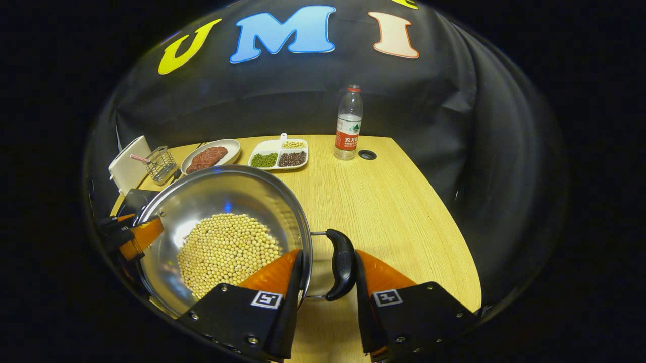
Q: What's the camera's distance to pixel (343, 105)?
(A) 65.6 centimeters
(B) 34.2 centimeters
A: B
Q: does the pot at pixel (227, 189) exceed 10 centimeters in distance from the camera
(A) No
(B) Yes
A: B
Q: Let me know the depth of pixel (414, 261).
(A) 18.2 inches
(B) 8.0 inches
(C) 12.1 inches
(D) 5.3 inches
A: B
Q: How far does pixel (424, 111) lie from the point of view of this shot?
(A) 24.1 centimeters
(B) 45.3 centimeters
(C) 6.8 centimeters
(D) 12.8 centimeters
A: B
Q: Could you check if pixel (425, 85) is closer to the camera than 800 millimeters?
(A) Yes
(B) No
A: A
